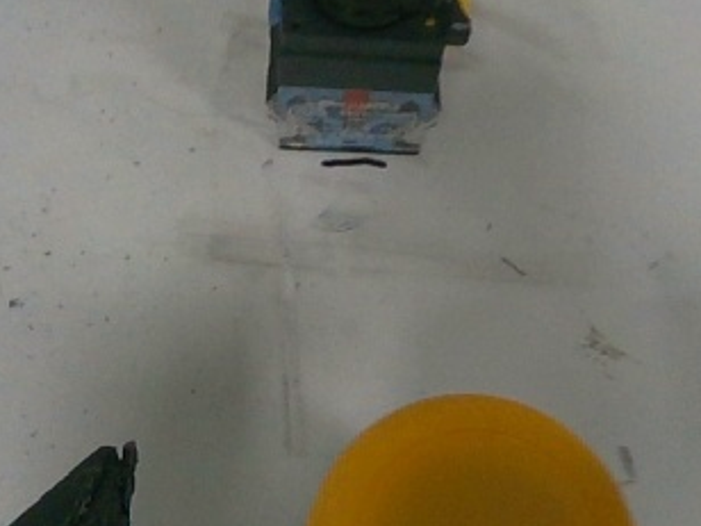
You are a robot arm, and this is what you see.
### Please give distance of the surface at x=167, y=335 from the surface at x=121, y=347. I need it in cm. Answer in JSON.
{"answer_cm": 1}

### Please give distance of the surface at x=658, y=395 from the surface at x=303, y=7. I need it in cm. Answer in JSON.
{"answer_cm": 11}

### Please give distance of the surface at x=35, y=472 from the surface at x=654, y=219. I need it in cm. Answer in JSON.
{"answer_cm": 14}

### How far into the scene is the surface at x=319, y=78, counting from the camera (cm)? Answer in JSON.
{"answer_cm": 18}

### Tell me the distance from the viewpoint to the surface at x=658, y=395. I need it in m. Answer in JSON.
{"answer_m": 0.19}

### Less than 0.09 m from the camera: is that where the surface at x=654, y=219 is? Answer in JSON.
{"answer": false}

